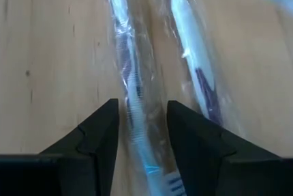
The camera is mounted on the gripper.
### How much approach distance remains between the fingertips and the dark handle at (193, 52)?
1.2 cm

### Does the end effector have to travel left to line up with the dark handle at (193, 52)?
No

